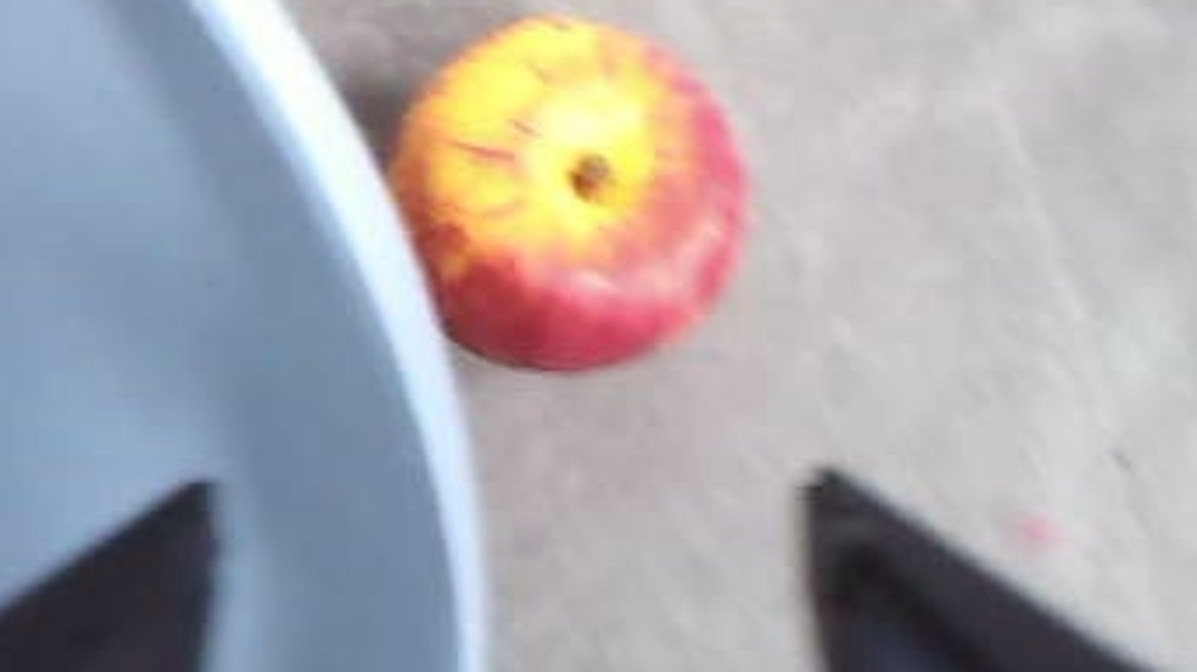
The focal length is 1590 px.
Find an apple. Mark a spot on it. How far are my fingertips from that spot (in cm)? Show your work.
Where the fingertips would meet: at (525, 587), depth ≈ 12.3 cm
Apple: at (568, 169), depth ≈ 32.7 cm
Ahead = object depth − fingertip depth = 32.7 − 12.3 = 20.4 cm
Right of the fingertips ≈ 1.1 cm
Down from the fingertips ≈ -3.7 cm
Total distance = √(ahead² + right² + down²) = √(20.4² + 1.1² + (-3.7)²) = 20.8 cm
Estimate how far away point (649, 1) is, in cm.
42.5
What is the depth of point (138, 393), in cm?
22.9
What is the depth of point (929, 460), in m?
0.406
